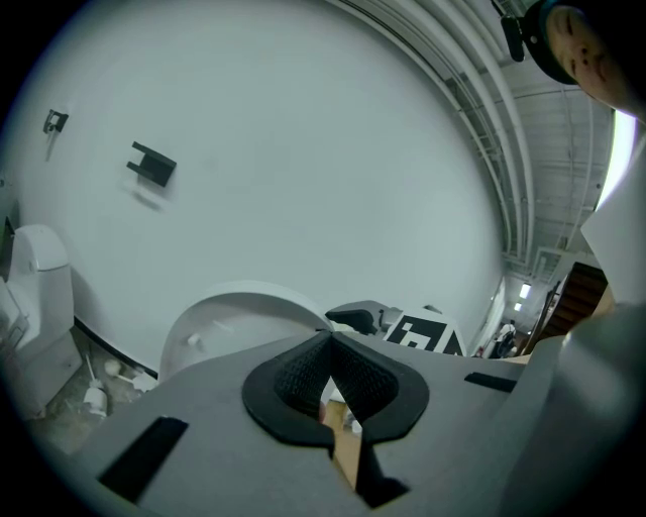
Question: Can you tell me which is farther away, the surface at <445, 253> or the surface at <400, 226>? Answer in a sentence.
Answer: Of the surface at <445, 253> and the surface at <400, 226>, the one sitting further away is the surface at <445, 253>.

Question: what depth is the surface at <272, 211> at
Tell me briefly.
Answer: The depth of the surface at <272, 211> is 20.5 inches.

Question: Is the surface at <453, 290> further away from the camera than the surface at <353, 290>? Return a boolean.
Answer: True

